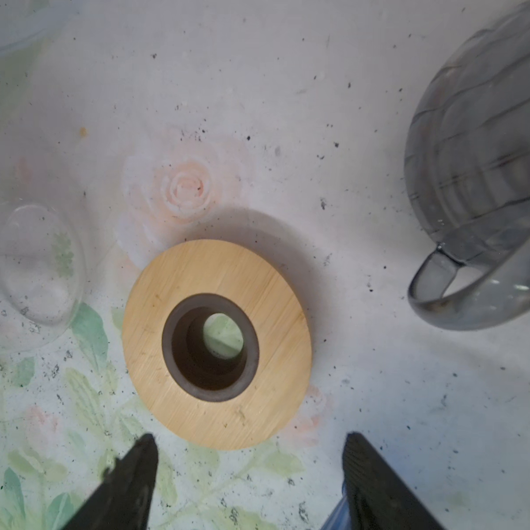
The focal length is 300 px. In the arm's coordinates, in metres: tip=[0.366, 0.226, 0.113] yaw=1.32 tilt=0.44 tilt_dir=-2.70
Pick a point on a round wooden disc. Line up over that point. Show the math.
Round wooden disc: at (202, 267)
Where the gripper would land: (285, 359)
Gap right in the image ~ -0.048 m
Gap up in the image ~ 0.046 m
Image right, in the arm's axes = (cos(yaw), sin(yaw)) = (cos(1.32), sin(1.32)) = (0.248, 0.969)
Image up, in the arm's axes = (-sin(yaw), cos(yaw)) = (-0.969, 0.248)
Move = gap right * image right + gap up * image up = -0.048 * (0.248, 0.969) + 0.046 * (-0.969, 0.248) = (-0.056, -0.035) m
Target = tip + move = (0.366, 0.226) + (-0.056, -0.035) = (0.310, 0.191) m
Distance to move = sqrt((-0.056)**2 + (-0.035)**2) = 0.066 m
Lined up already (within 0.02 m)? 0.066 >= 0.02, so no
